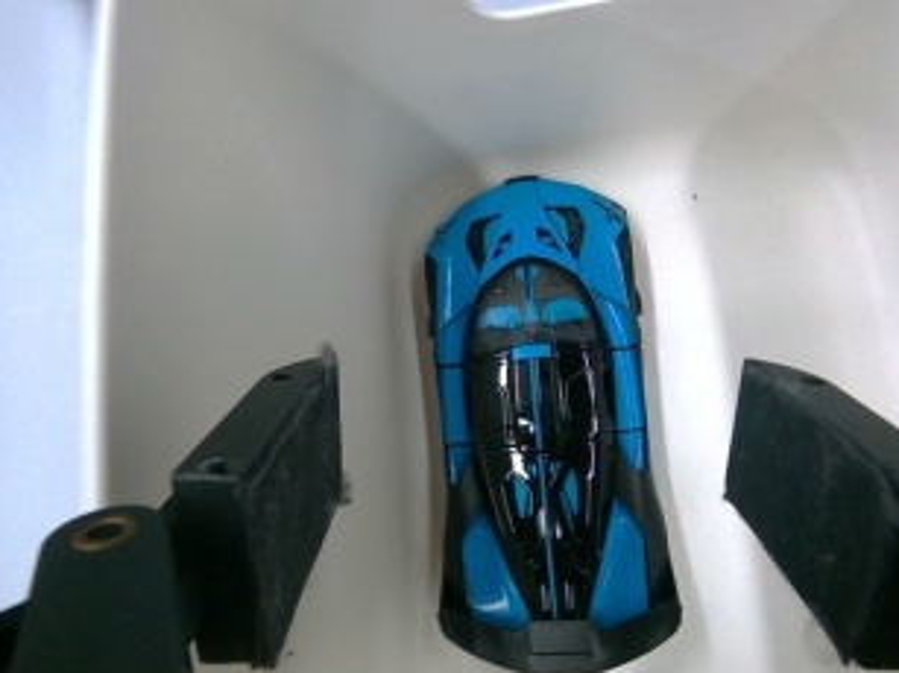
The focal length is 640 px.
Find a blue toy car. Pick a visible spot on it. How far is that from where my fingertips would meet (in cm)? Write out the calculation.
Where the fingertips would meet: pixel (523, 388), depth ~ 11.2 cm
Blue toy car: pixel (557, 592), depth ~ 17.9 cm
Forward = object depth - fingertip depth = 17.9 - 11.2 = 6.7 cm
Right of the fingertips ~ 1.5 cm
Down from the fingertips ~ 6.2 cm
Straight-line distance = sqrt(forward**2 + right**2 + down**2) = sqrt(6.7**2 + 1.5**2 + 6.2**2) = 9.3 cm
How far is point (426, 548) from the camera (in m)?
0.22
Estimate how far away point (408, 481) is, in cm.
21.6
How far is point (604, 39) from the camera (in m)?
0.17
